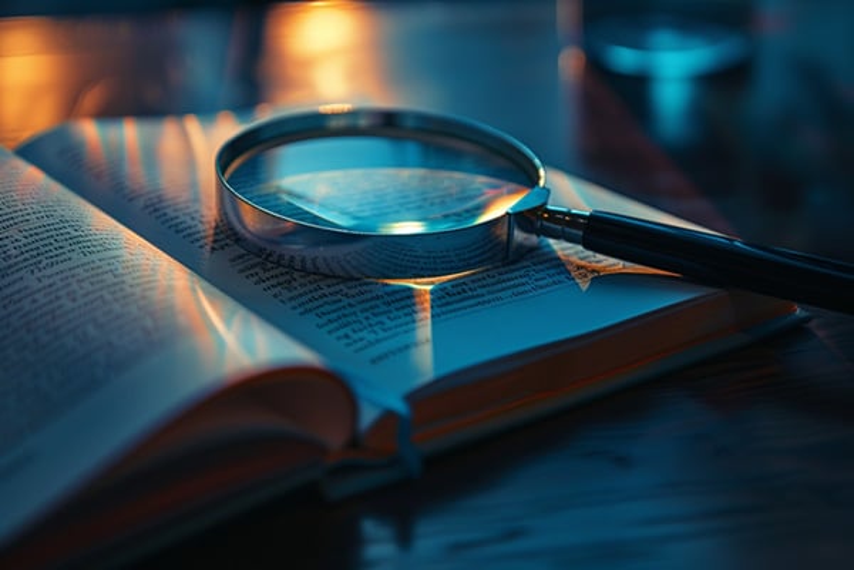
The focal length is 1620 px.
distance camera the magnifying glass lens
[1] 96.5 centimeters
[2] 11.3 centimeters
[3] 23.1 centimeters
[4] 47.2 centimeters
4
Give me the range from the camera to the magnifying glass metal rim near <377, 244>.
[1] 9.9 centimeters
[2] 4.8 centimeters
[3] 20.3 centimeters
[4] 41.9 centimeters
4
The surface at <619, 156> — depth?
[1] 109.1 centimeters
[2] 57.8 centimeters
2
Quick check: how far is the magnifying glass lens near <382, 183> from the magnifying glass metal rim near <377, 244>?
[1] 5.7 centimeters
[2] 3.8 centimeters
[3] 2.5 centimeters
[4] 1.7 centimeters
1
